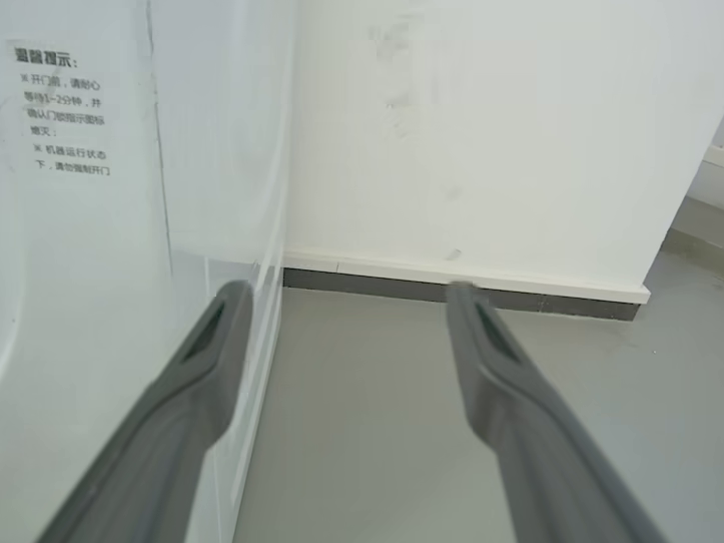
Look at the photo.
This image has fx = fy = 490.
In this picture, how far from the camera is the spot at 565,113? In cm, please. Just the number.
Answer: 79.4
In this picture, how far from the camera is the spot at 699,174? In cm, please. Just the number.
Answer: 137.4
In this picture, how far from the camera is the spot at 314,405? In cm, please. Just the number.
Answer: 72.7
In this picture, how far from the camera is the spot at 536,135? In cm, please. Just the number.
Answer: 81.3
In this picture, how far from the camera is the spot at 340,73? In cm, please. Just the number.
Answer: 76.5
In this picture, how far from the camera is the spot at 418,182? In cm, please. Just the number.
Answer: 85.5
